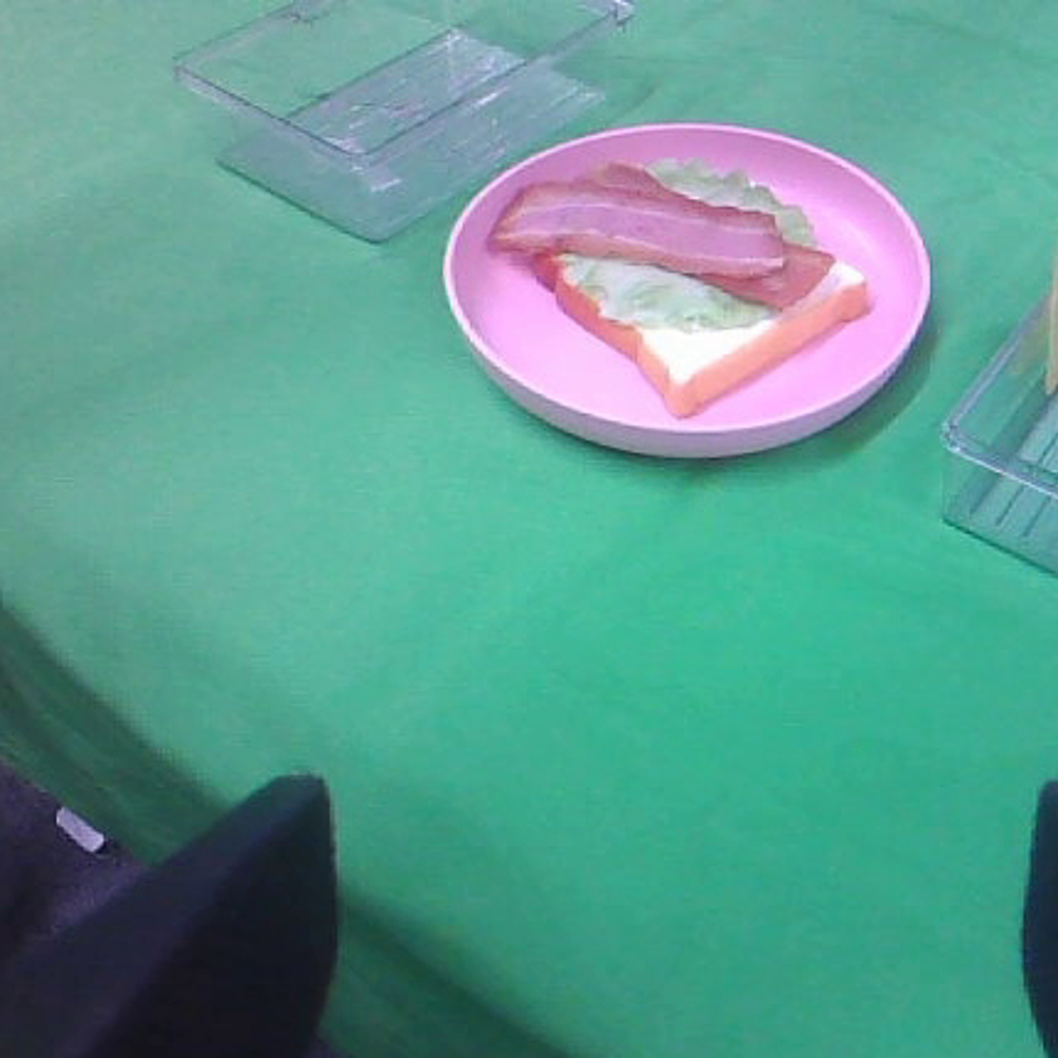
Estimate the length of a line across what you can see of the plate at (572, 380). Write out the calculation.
Physical size ≈ 20.0 cm
Opposite edges: (449, 290), (928, 290)
Size in the image = 928 − 449 = 479 px
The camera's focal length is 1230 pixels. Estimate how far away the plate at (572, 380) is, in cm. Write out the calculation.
Depth = focal length × physical size ÷ size in the image = 1230 × 20.0 ÷ 479 = 51.4 cm
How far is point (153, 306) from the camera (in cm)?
53.5
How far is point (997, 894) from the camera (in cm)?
36.6
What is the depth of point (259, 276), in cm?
55.0
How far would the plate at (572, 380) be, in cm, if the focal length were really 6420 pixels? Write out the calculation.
Depth = focal length × physical size ÷ size in the image = 6420 × 20.0 ÷ 479 = 268.1 cm
